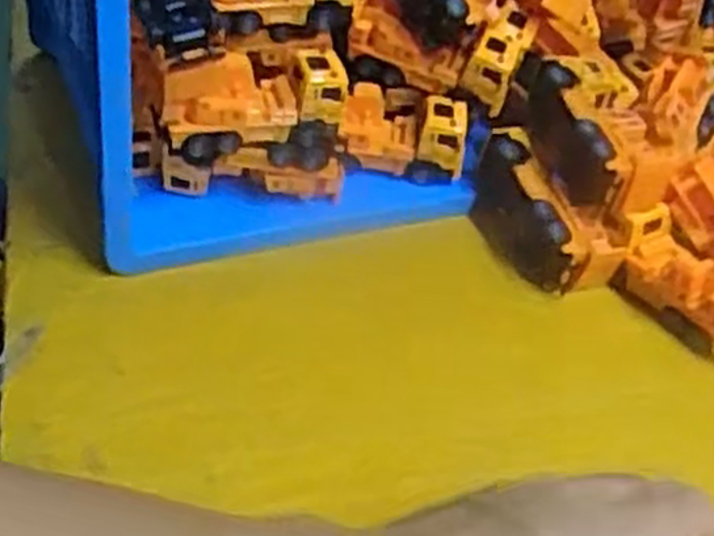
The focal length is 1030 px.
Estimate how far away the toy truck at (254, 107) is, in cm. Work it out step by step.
Endpoints: (159, 115), (347, 94)
Physical size ≈ 10.2 cm
Size in the image = √((347 - 159)² + (115 - 94)²) = 189 px
Distance = focal length × physical size / size in the image = 1030 × 10.2 / 189 = 55.6 cm
